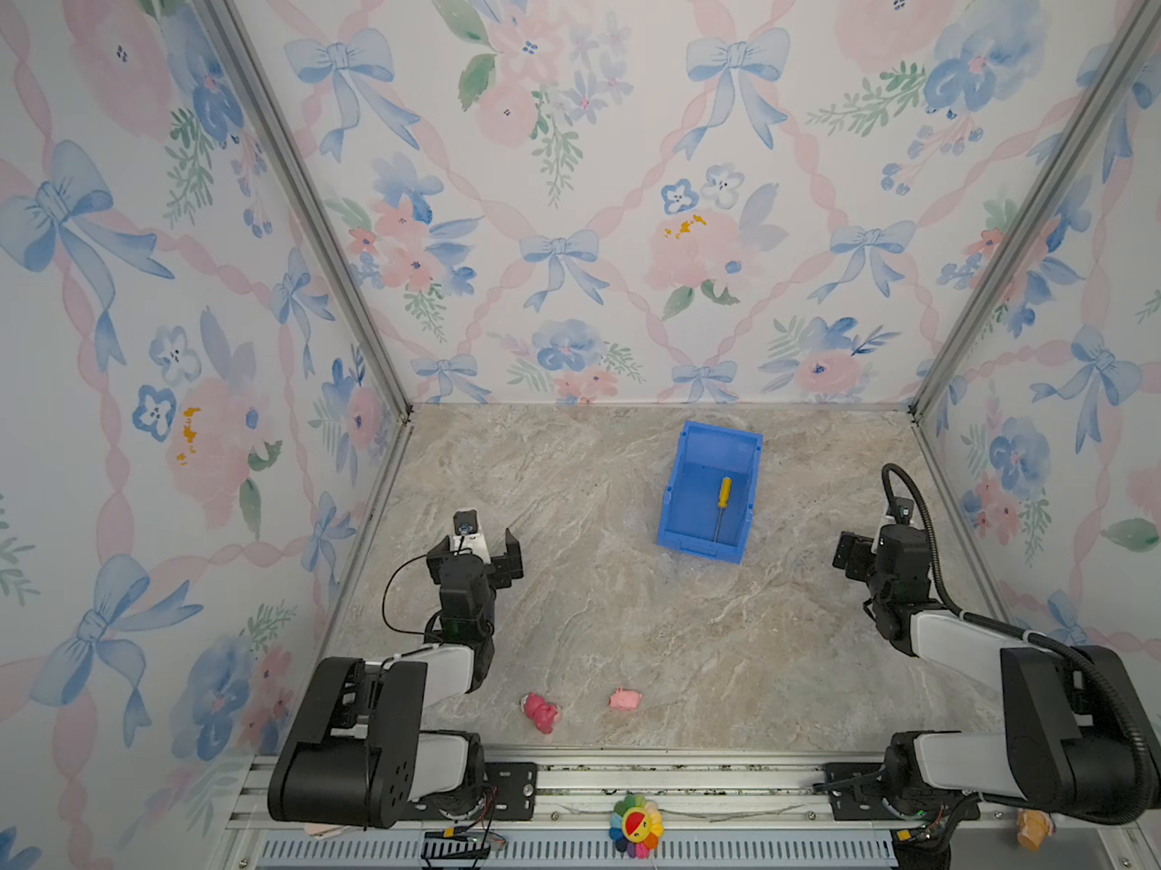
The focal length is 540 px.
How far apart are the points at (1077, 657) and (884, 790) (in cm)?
39.5
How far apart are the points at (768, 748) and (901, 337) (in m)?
0.831
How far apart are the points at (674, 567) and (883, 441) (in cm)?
55.4
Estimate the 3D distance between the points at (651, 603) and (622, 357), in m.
0.525
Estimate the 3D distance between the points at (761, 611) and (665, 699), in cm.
22.3
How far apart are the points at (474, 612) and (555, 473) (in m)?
0.445
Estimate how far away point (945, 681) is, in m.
0.853
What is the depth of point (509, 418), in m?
1.208
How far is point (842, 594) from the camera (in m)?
0.947
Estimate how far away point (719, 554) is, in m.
0.943
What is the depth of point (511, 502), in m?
1.067
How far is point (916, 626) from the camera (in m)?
0.649
